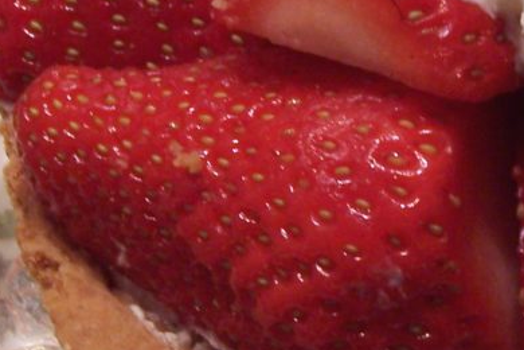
How far is the strawberry tart near [437, 132] located from the spot at [140, 11]? 39 millimetres
Tell me how far into the scene the strawberry tart sits, measured from the camera. 193 millimetres
Estimate the distance from the camera to the strawberry near [297, 225]. 191 millimetres
how far is the spot at [39, 11] from the strawberry near [297, 225] in real life 42 millimetres
The spot at [191, 172] from the spot at [440, 24], distance? 31 millimetres
I'd like the distance from the camera to the spot at [440, 24]. 192 millimetres
Could you estimate how far the spot at [191, 172] is from the camera? 195 millimetres
